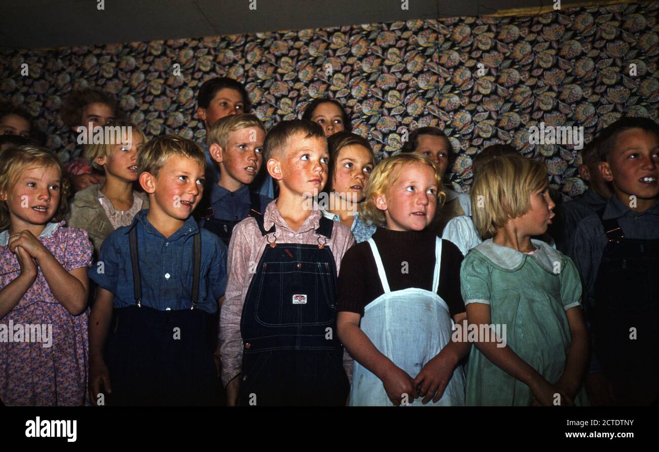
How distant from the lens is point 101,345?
7.39 ft

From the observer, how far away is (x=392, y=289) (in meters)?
2.07

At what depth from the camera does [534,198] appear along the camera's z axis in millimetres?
2221

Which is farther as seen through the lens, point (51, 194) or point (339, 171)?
point (339, 171)

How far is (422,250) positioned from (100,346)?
1.41 metres

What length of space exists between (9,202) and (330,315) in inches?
60.1

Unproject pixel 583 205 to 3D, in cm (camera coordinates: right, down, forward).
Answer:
(165, -13, 344)

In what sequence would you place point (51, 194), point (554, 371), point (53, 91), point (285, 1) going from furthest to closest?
point (53, 91), point (285, 1), point (51, 194), point (554, 371)

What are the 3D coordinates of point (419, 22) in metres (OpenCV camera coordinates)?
(0.81, -1.82, 4.74)

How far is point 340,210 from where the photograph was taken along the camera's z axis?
2.77m

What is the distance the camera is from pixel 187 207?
7.63 feet

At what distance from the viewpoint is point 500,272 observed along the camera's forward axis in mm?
2121

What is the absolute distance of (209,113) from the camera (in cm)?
384

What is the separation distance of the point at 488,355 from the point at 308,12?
356cm

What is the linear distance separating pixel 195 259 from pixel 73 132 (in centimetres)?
368

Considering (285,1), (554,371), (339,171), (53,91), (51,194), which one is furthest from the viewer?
(53,91)

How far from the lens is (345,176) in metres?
2.81

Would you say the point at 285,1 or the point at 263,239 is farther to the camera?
the point at 285,1

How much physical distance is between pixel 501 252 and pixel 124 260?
1.58m

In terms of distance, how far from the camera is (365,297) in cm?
211

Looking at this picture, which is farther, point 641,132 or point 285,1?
point 285,1

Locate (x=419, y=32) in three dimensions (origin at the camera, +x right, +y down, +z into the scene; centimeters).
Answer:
(81, -173, 473)

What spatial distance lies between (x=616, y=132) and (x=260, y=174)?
6.68 ft
